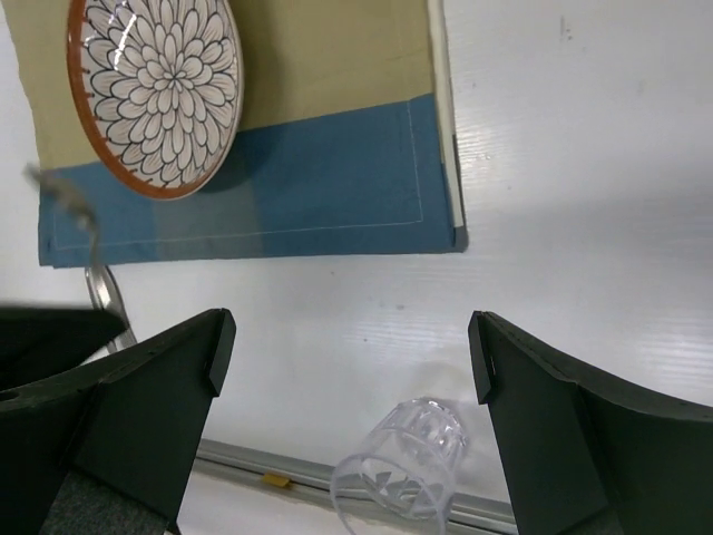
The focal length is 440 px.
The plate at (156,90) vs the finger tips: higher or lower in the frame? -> higher
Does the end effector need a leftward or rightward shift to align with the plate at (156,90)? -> left
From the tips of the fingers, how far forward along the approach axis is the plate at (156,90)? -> 29.1 cm
